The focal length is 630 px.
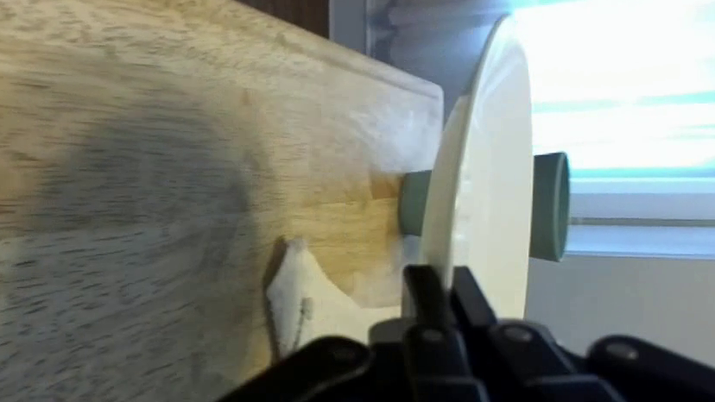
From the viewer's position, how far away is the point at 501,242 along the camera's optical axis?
26.1 centimetres

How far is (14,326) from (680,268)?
1.920 metres

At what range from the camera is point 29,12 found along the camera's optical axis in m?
0.208

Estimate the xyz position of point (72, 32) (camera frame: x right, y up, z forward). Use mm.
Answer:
(-102, 60, 223)

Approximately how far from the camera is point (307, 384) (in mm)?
109

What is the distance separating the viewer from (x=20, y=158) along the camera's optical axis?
204 millimetres

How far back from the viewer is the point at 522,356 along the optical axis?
12.1cm

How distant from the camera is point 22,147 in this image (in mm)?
205

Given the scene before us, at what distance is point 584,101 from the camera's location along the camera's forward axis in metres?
2.056

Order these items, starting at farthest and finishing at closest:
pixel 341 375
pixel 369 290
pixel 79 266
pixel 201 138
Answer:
pixel 369 290
pixel 201 138
pixel 79 266
pixel 341 375

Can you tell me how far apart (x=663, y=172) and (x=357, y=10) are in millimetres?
1135

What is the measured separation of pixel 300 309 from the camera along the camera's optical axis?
35.7 cm

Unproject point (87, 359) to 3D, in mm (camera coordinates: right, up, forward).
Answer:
(-101, -59, 230)

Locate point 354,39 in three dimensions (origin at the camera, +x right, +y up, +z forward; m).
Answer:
(-0.013, 0.572, 2.266)

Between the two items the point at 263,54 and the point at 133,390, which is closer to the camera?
the point at 133,390

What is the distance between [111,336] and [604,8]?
206.9 centimetres

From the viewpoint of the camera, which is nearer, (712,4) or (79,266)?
(79,266)

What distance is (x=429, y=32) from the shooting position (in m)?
2.194

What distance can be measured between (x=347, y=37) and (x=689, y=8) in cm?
106.1

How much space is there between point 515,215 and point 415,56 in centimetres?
200.7

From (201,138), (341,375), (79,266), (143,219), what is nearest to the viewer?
(341,375)

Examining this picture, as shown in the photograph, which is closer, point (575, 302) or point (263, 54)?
point (263, 54)

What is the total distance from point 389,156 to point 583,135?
67.25 inches
